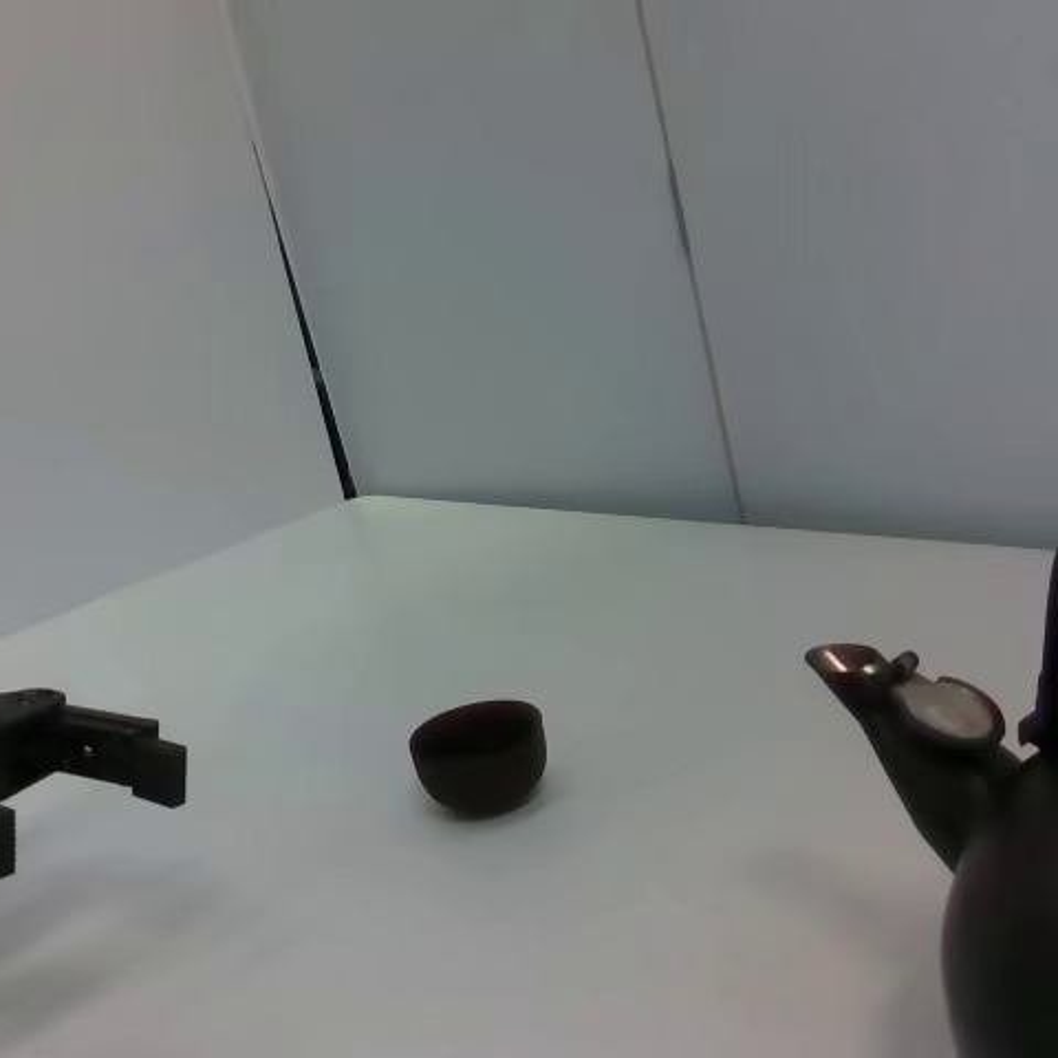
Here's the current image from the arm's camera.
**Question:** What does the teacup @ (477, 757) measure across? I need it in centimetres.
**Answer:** roughly 4.9 centimetres

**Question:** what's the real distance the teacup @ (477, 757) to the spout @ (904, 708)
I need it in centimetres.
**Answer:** roughly 20.4 centimetres

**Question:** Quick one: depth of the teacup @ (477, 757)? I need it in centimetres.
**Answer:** roughly 49.5 centimetres

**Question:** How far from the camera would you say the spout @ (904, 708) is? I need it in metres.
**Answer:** roughly 0.314 metres

